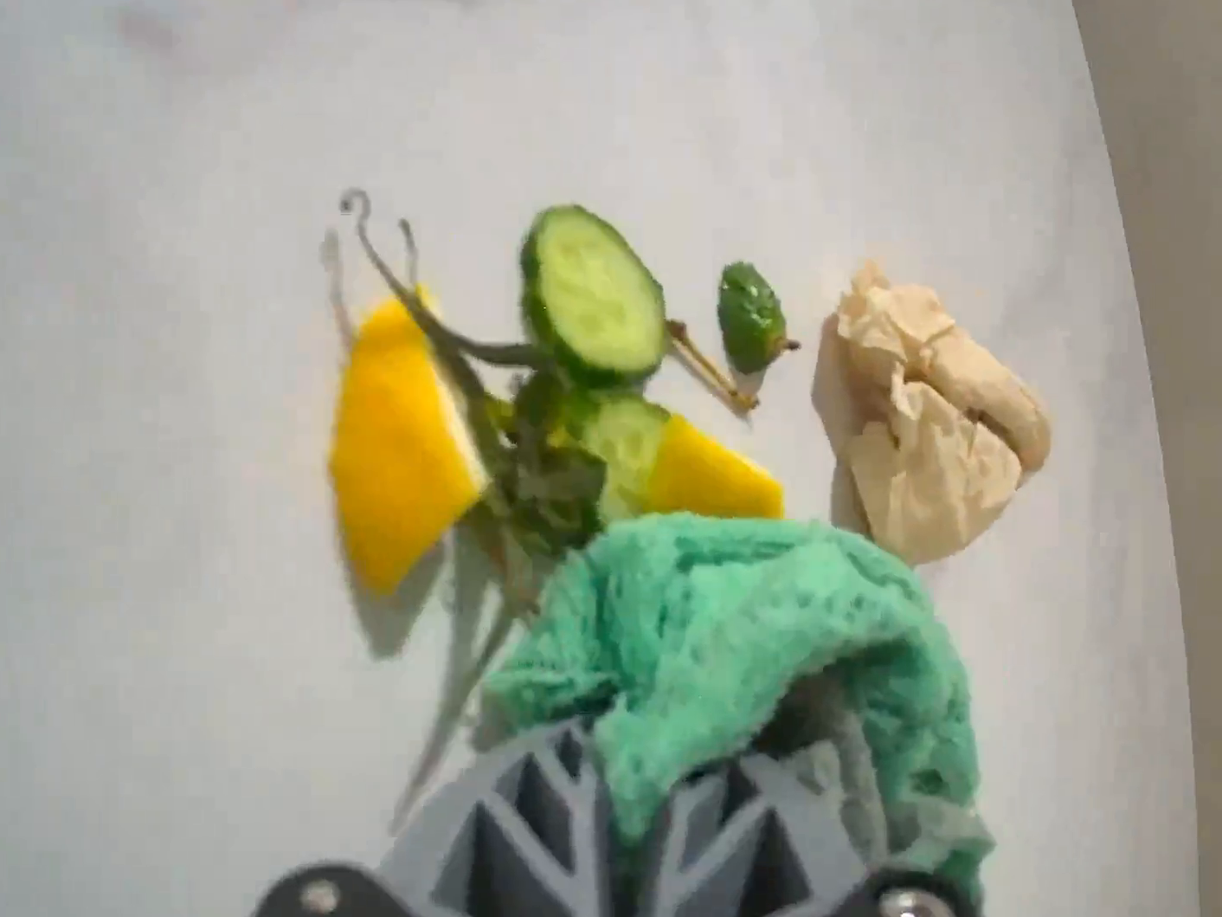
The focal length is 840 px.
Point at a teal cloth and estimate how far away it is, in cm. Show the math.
Position in the image: (678, 627)
Edges: (487, 691), (961, 663)
Span in pixels = sqrt((961 - 487)**2 + (691 - 663)**2) = 475 px
Actual span ~ 6.5 cm
Depth = focal length * actual span / span in pixels = 840 * 6.5 / 475 = 11.5 cm
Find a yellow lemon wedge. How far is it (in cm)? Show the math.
Position in the image: (408, 472)
Edges: (355, 341), (429, 549)
Span in pixels = sqrt((429 - 355)**2 + (549 - 341)**2) = 221 px
Actual span ~ 2.6 cm
Depth = focal length * actual span / span in pixels = 840 * 2.6 / 221 = 9.9 cm
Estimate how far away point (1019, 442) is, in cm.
18.6
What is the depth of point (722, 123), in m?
0.171
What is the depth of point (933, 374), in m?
0.184
